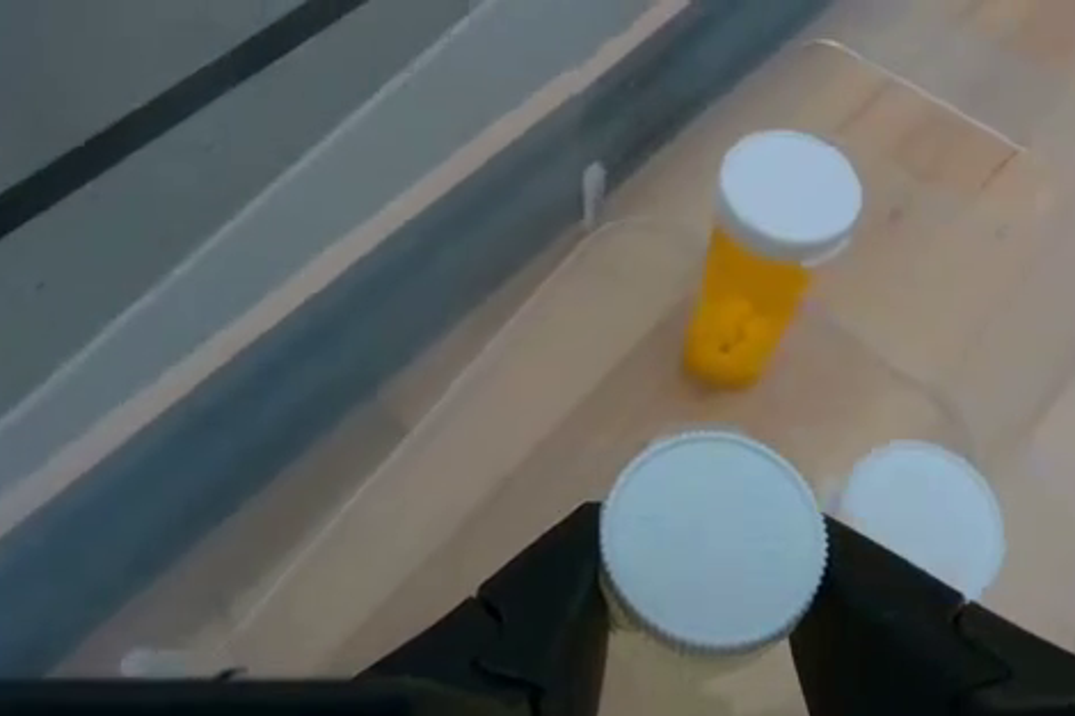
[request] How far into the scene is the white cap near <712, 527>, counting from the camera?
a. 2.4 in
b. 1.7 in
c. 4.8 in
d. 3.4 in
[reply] d.
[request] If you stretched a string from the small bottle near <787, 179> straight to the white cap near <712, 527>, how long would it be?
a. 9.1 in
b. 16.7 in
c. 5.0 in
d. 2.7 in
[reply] d.
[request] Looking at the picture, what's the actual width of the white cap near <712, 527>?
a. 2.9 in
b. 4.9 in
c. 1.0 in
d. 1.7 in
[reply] c.
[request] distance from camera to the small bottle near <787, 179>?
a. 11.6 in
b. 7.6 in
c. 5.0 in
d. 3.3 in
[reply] c.
